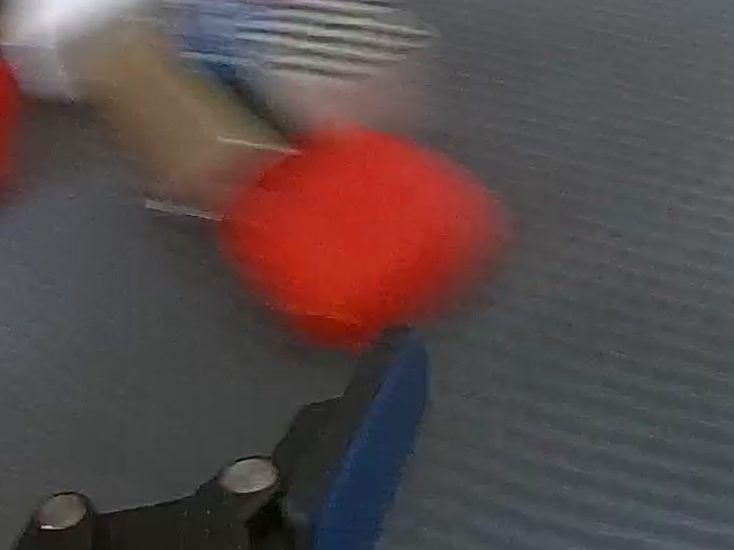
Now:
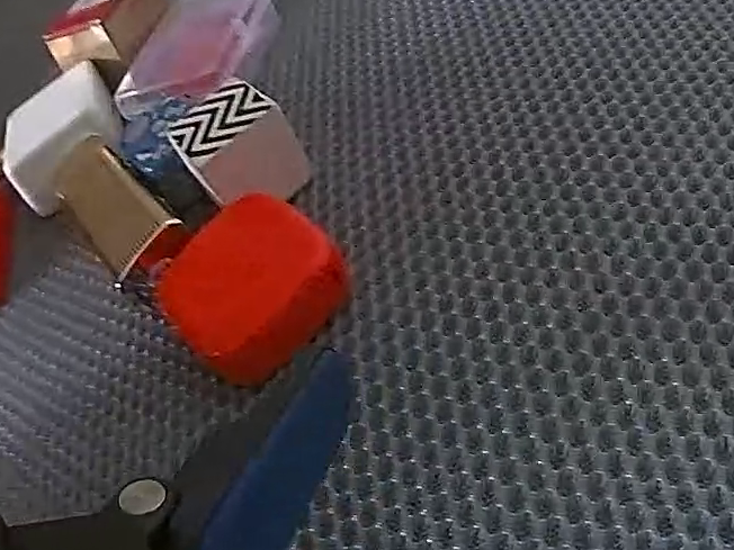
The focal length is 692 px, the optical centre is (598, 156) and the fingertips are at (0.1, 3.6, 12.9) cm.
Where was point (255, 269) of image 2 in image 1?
[369, 214]
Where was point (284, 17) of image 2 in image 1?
out of view
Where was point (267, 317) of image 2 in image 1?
[379, 273]
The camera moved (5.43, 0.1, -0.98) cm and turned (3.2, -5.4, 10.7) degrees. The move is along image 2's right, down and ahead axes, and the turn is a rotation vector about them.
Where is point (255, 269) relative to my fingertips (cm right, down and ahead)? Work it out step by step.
Match in image 1: (369, 214)
Lens distortion: too large to triangulate
Depth ≈ 15.8 cm
Right of the camera ≈ -8.7 cm
Down from the camera ≈ 2.8 cm
Offset = (right, down, depth) - fingertips = (-8.7, 2.8, 15.8) - (0.1, 3.6, 12.9) = (-8.8, -0.8, 2.9) cm
Between the fingers? no
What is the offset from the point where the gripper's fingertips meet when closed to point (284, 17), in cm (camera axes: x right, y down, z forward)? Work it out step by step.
Match in image 1: out of view, so can't triangulate
Depth ≈ 28.1 cm
Right of the camera ≈ -14.0 cm
Down from the camera ≈ -6.2 cm
Offset = (right, down, depth) - fingertips = (-14.0, -6.2, 28.1) - (0.1, 3.6, 12.9) = (-14.1, -9.8, 15.2) cm
Between the fingers? no
